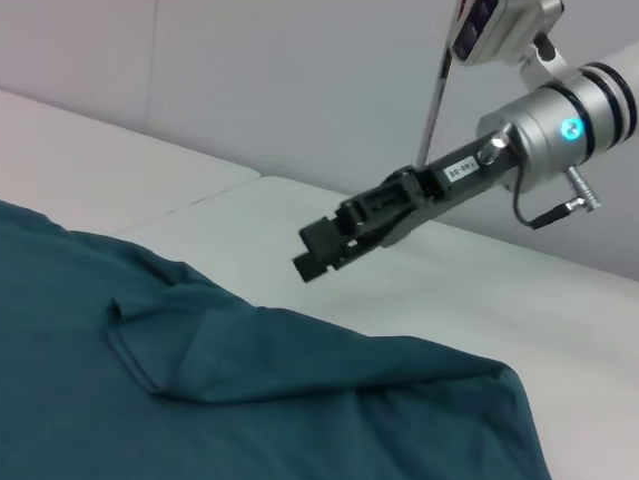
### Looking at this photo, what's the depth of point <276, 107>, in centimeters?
83.6 cm

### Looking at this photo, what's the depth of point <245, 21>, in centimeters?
81.8 cm

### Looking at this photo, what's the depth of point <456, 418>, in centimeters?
41.1 cm

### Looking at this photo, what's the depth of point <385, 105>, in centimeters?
78.5 cm

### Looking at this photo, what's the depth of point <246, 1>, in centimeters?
81.0 cm

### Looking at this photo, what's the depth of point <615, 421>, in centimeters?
45.3 cm

